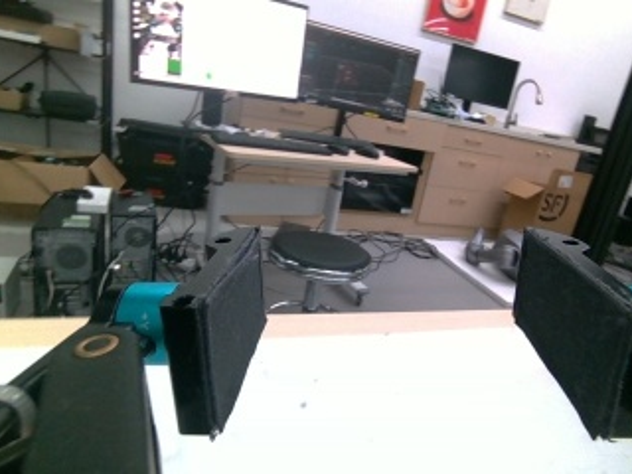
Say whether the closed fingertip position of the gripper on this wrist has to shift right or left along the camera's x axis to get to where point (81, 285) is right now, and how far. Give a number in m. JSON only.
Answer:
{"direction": "left", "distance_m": 0.758}

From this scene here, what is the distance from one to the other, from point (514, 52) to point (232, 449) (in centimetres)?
369.8

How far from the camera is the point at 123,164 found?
2.662m

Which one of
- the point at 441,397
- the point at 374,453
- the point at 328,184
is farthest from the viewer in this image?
the point at 328,184

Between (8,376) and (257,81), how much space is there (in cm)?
152.6

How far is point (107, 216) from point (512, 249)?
2.013m

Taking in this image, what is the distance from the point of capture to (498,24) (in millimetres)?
3127

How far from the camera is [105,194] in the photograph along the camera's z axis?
5.189 feet

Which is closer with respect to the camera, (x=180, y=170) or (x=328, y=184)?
(x=328, y=184)

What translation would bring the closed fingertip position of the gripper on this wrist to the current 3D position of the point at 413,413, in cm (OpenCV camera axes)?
(6.2, 13.7, 23.2)

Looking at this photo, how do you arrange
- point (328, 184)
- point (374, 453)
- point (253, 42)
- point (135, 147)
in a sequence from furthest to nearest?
point (135, 147) → point (328, 184) → point (253, 42) → point (374, 453)

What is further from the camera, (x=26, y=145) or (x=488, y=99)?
(x=488, y=99)

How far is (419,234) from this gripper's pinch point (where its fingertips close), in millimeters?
3077

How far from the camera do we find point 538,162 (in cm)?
318.7

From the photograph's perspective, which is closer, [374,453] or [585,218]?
[374,453]

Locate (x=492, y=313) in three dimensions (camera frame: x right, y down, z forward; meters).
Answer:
(0.248, 0.107, 0.582)

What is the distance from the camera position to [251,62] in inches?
64.73

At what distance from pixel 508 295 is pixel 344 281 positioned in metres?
1.418

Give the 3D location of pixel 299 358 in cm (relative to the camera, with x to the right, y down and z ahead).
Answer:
(-1.4, 11.1, 39.4)

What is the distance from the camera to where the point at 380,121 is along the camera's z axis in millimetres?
2654

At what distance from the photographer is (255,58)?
164.5 cm

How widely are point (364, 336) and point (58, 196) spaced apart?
4.794 feet

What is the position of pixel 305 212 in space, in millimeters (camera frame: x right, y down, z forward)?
(-48, -121, 2119)

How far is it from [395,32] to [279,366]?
123.58 inches

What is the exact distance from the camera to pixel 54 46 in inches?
99.99

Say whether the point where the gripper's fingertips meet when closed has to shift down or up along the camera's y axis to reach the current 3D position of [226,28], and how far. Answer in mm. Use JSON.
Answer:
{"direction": "up", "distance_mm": 755}

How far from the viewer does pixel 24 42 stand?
99.45 inches
